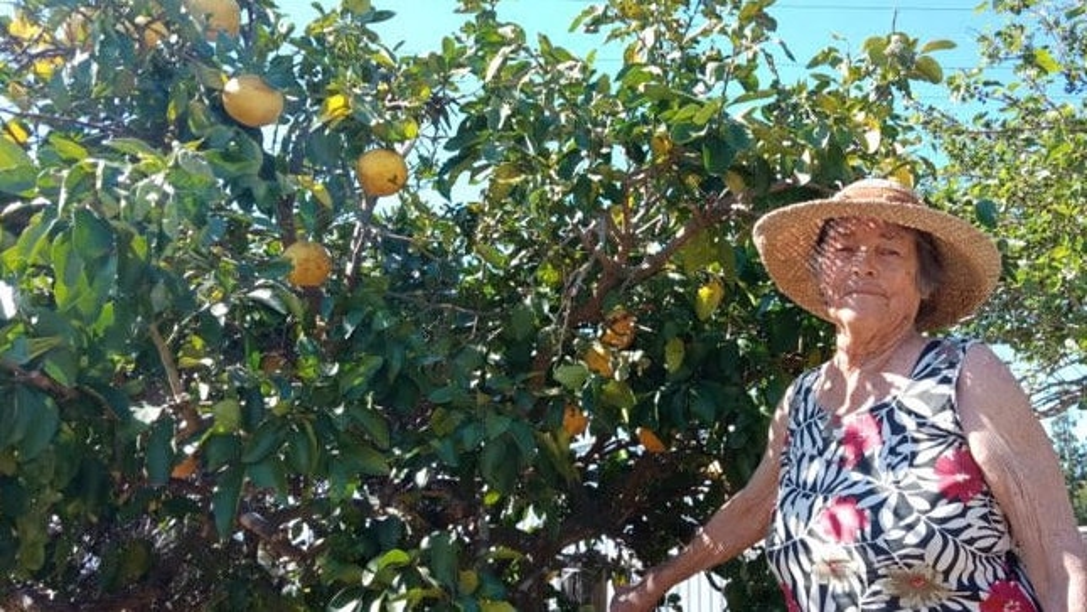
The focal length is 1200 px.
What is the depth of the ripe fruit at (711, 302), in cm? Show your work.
Opposite edges: (719, 279), (699, 318)
Physical span ~ 9.9 cm
Apparent span = sqrt((719 - 699)**2 + (318 - 279)**2) = 44 px
Distance from the camera = focal length * physical span / apparent span = 1200 * 9.9 / 44 = 270.0 cm
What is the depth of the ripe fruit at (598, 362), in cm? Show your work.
Opposite edges: (600, 344), (601, 375)
Physical span ~ 6.6 cm
Apparent span = sqrt((601 - 600)**2 + (375 - 344)**2) = 31 px
Distance from the camera = focal length * physical span / apparent span = 1200 * 6.6 / 31 = 255.5 cm
